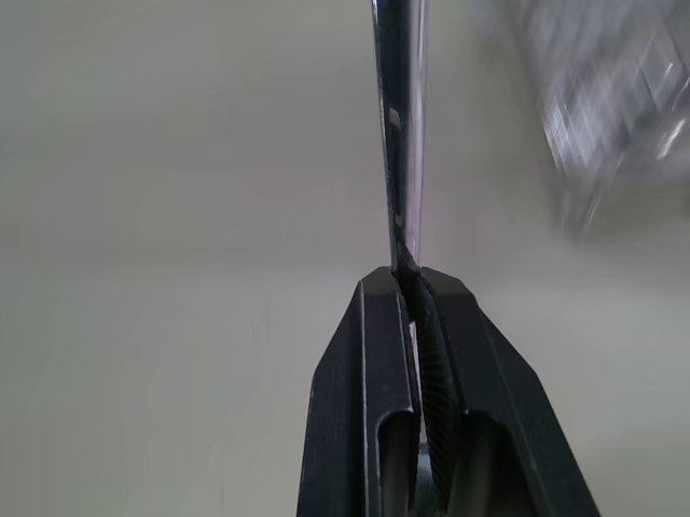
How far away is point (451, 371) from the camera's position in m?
0.064

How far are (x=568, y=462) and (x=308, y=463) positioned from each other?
35 mm

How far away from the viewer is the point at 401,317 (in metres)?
0.073

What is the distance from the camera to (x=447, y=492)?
0.067m

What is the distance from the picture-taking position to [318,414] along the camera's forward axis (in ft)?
0.198

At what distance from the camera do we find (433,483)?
73 millimetres

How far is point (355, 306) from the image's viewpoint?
7.6cm

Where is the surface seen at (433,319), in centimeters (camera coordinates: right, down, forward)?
(1.6, 1.0, 7.3)

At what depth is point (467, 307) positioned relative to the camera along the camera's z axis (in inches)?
2.89

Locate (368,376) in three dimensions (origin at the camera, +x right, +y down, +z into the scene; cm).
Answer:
(0.4, 1.8, 6.3)

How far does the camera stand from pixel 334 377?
64mm

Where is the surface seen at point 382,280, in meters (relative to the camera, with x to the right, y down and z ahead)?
(0.009, 0.004, 0.084)

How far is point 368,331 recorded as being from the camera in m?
0.070
